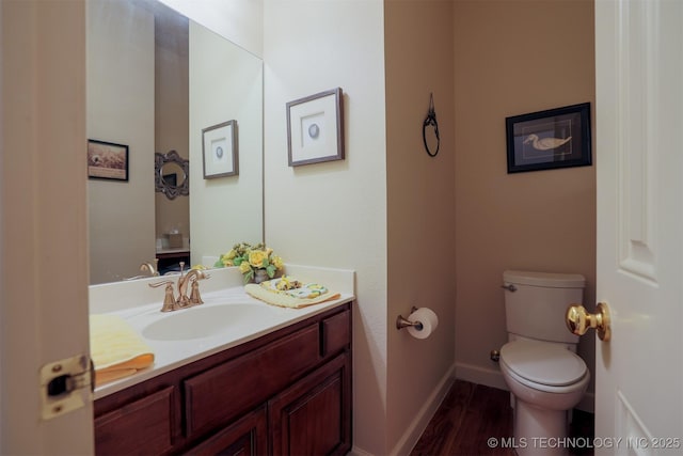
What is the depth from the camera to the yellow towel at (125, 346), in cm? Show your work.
Opposite edges: (97, 314), (97, 387)
Real size across the view ≈ 17.6 cm
Size in the image = 387 - 314 = 73 px
Focal length ≈ 300 px
Depth = focal length * real size / size in the image = 300 * 17.6 / 73 = 72.3 cm
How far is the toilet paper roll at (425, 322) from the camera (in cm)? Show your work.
Opposite edges: (407, 319), (438, 319)
Real size across the view ≈ 14.5 cm
Size in the image = 438 - 407 = 31 px
Depth = focal length * real size / size in the image = 300 * 14.5 / 31 = 140.3 cm
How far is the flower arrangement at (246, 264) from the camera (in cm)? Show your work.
Opposite edges: (228, 250), (281, 275)
Real size across the view ≈ 30.8 cm
Size in the image = sqrt((281 - 228)^2 + (275 - 250)^2) = 59 px
Depth = focal length * real size / size in the image = 300 * 30.8 / 59 = 156.6 cm
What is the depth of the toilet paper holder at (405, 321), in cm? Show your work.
Opposite edges: (395, 324), (422, 324)
Real size across the view ≈ 12.7 cm
Size in the image = 422 - 395 = 27 px
Depth = focal length * real size / size in the image = 300 * 12.7 / 27 = 141.1 cm
